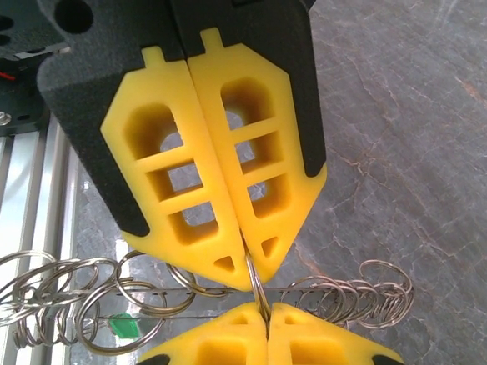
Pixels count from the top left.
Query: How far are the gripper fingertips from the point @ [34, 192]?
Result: around 0.279m
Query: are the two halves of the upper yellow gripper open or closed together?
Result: closed together
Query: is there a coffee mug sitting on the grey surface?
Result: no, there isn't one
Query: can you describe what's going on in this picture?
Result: two yellow grippers meet over a grey, marble-looking surface, with a thin piece of metal between their tips. behind them are lots of loose metal rings strung along a rod, with a small green patch near the left. silvery metal rails run along the left edge.
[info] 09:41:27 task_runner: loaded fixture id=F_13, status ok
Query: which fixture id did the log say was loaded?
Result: the log says fixture F_13 was loaded.
